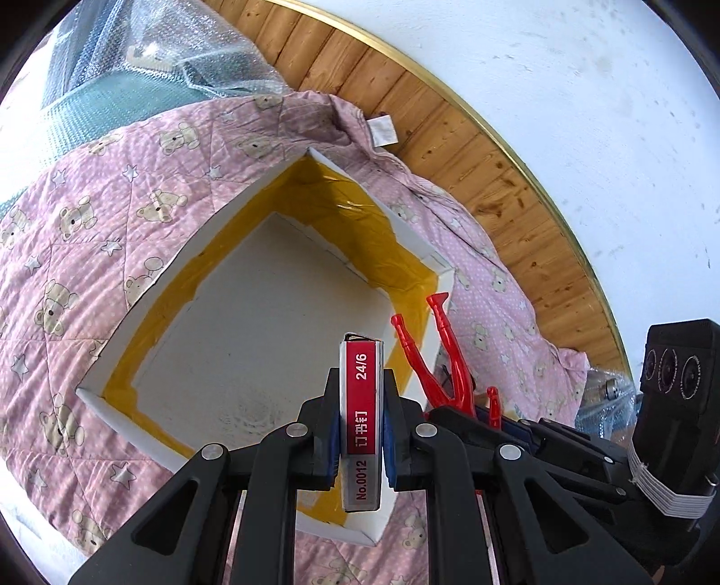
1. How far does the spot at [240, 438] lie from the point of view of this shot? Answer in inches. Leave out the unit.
9.0
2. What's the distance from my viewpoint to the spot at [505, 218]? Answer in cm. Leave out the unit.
50.9
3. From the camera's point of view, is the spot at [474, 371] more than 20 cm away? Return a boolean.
True
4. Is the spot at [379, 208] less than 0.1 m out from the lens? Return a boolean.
False
